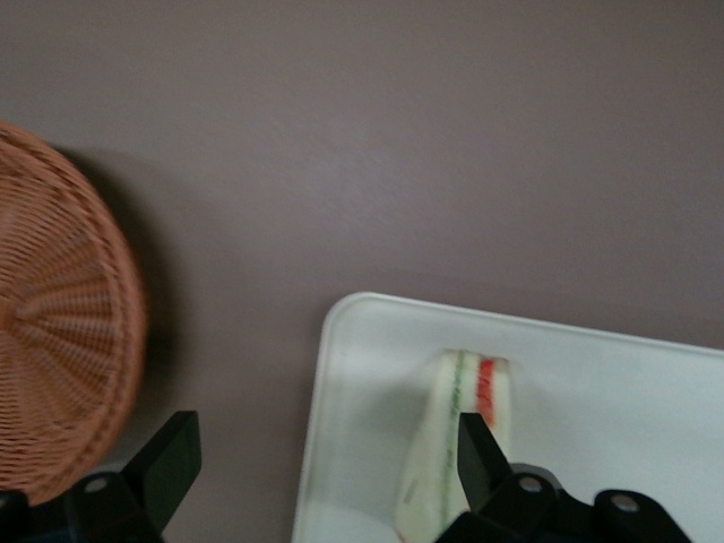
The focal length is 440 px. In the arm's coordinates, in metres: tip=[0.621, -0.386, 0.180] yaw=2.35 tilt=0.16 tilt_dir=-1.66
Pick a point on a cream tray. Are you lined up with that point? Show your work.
Cream tray: at (611, 396)
Where the gripper would land: (371, 336)
Error right in the picture ≈ 0.177 m
Error up in the picture ≈ -0.046 m
Picture right, in the arm's axes = (cos(yaw), sin(yaw)) = (cos(2.35), sin(2.35)) = (-0.703, 0.711)
Picture up, in the arm's axes = (-sin(yaw), cos(yaw)) = (-0.711, -0.703)
Move = error right * picture right + error up * picture up = 0.177 * (-0.703, 0.711) + (-0.046) * (-0.711, -0.703) = (-0.092, 0.158) m
Target = tip + move = (0.621, -0.386) + (-0.092, 0.158) = (0.529, -0.228) m
Distance to move = sqrt((-0.092)^2 + 0.158^2) = 0.183 m
Lined up (within 0.02 m)? 0.183 >= 0.02, so no
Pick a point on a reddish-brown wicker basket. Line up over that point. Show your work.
Reddish-brown wicker basket: at (57, 339)
Where the gripper would land: (371, 336)
Error right in the picture ≈ -0.250 m
Error up in the picture ≈ -0.002 m
Picture right, in the arm's axes = (cos(yaw), sin(yaw)) = (cos(2.35), sin(2.35)) = (-0.703, 0.711)
Picture up, in the arm's axes = (-sin(yaw), cos(yaw)) = (-0.711, -0.703)
Move = error right * picture right + error up * picture up = -0.250 * (-0.703, 0.711) + (-0.002) * (-0.711, -0.703) = (0.177, -0.176) m
Target = tip + move = (0.621, -0.386) + (0.177, -0.176) = (0.798, -0.562) m
Distance to move = sqrt(0.177^2 + (-0.176)^2) = 0.250 m
Lined up before moving (within 0.02 m)? 0.250 >= 0.02, so no
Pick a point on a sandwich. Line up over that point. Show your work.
Sandwich: at (439, 453)
Where the gripper would land: (371, 336)
Error right in the picture ≈ 0.047 m
Error up in the picture ≈ -0.063 m
Picture right, in the arm's axes = (cos(yaw), sin(yaw)) = (cos(2.35), sin(2.35)) = (-0.703, 0.711)
Picture up, in the arm's axes = (-sin(yaw), cos(yaw)) = (-0.711, -0.703)
Move = error right * picture right + error up * picture up = 0.047 * (-0.703, 0.711) + (-0.063) * (-0.711, -0.703) = (0.012, 0.078) m
Target = tip + move = (0.621, -0.386) + (0.012, 0.078) = (0.633, -0.308) m
Distance to move = sqrt(0.012^2 + 0.078^2) = 0.079 m
Lined up before moving (within 0.02 m)? 0.079 >= 0.02, so no
